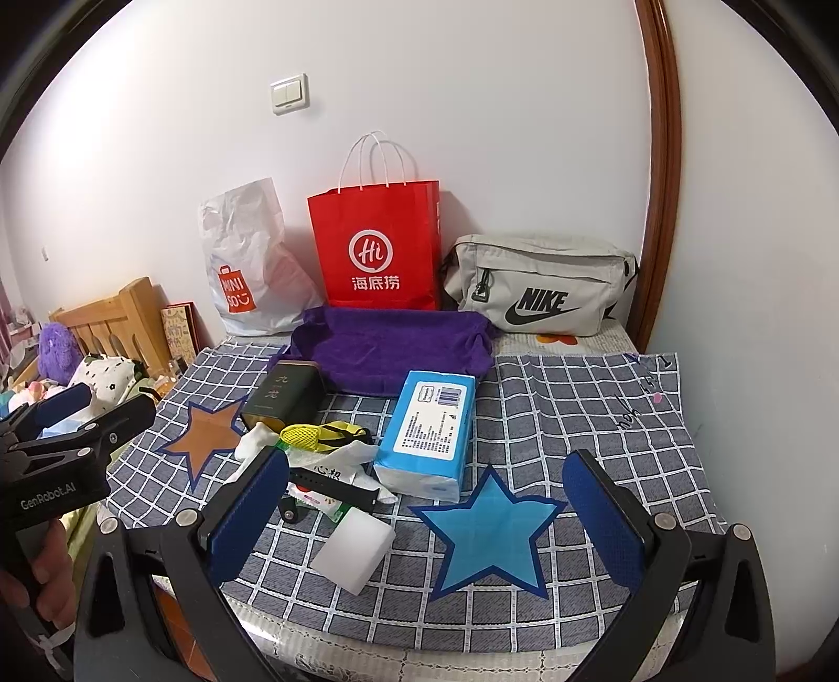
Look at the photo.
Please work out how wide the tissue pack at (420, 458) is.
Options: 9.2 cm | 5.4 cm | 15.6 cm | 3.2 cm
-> 9.2 cm
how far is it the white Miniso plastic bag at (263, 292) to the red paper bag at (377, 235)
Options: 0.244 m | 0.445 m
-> 0.244 m
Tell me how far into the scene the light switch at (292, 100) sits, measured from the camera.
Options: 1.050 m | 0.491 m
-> 0.491 m
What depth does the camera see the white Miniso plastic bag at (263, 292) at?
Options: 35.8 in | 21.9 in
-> 21.9 in
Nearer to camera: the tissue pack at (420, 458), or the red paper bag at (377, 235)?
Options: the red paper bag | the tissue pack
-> the tissue pack
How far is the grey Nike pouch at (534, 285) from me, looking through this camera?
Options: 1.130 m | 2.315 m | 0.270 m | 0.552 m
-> 0.552 m
